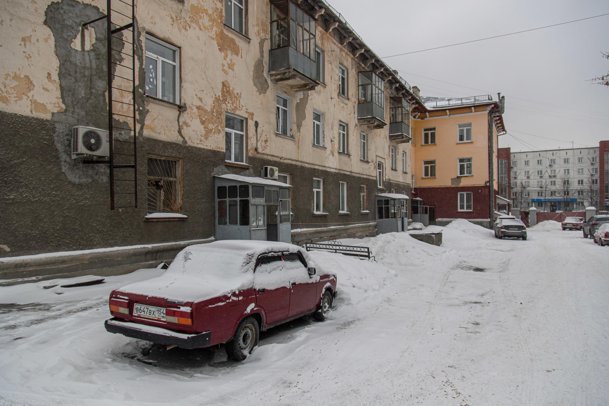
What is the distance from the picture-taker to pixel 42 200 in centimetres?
732

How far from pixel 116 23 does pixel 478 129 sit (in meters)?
32.3

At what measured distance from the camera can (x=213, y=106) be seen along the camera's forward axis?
11.3m

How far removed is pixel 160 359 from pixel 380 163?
74.1ft

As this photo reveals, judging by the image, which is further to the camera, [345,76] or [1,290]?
[345,76]

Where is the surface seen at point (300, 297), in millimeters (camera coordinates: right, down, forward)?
(-56, 1479, 5828)

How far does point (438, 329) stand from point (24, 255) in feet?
25.0

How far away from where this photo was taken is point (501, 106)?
34.2 meters

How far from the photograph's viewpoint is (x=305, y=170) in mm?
16141

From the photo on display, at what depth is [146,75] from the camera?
9.69 metres

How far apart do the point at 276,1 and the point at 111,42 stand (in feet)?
24.7

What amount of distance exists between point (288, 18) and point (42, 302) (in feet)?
39.1

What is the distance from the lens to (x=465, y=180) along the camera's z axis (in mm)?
33969

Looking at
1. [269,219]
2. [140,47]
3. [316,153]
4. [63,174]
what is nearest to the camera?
[63,174]

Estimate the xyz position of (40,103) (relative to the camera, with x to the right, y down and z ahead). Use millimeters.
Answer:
(-5239, -1978, 7383)

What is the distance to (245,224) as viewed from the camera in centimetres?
1117

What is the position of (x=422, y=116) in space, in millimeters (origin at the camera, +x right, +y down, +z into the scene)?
(11384, -8374, 35844)

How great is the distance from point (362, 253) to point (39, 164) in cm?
966

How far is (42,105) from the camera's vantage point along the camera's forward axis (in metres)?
7.41

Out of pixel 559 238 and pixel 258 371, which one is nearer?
pixel 258 371

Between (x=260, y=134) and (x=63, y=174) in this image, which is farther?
(x=260, y=134)

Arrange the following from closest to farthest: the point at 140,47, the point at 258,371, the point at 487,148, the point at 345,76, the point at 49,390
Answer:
the point at 49,390 < the point at 258,371 < the point at 140,47 < the point at 345,76 < the point at 487,148

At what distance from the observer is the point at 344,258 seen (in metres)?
10.2
